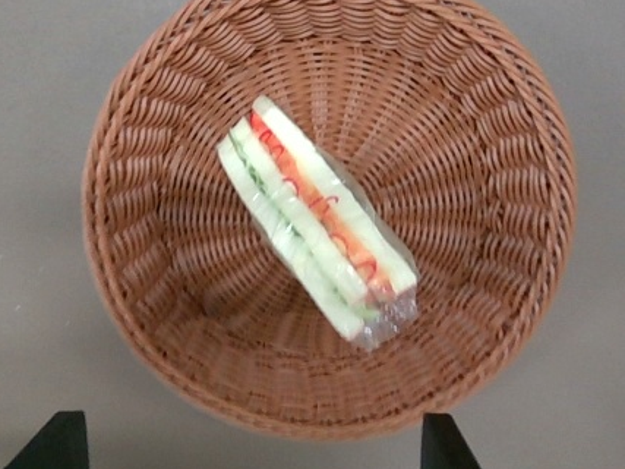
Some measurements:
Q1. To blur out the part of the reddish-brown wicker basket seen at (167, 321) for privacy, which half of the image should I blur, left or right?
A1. left

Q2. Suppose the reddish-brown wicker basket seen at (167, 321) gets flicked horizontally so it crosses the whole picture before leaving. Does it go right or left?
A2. right

